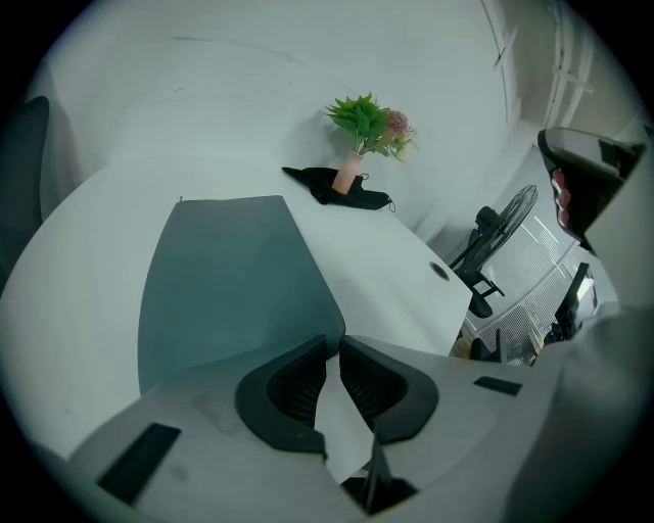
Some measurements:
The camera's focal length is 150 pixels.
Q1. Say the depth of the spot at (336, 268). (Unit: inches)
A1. 8 in

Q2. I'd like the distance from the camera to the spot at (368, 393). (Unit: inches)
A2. 3 in

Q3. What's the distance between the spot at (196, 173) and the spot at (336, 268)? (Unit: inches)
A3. 13 in

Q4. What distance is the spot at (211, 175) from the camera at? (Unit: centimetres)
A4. 25 cm

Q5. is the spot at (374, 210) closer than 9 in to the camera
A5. Nope

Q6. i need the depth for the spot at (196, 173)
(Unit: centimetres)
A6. 23 cm

